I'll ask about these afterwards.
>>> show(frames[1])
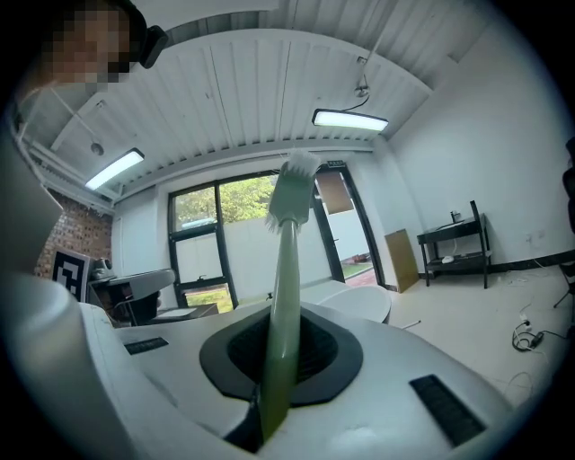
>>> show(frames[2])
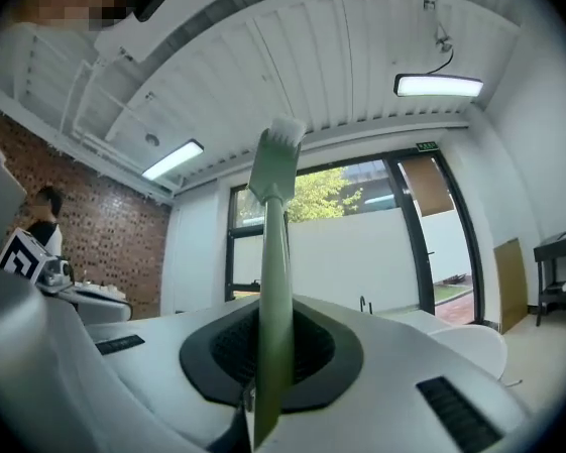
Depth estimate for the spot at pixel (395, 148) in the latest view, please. 11.3 feet
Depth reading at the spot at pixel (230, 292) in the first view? 11.1 feet
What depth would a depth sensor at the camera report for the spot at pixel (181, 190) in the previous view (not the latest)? 12.8 feet
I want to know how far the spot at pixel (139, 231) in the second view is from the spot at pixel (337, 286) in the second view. 20.1 feet
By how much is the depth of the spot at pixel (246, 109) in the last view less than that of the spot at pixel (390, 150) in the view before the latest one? 3.8 feet
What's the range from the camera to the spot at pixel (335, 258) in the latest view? 11.3 feet
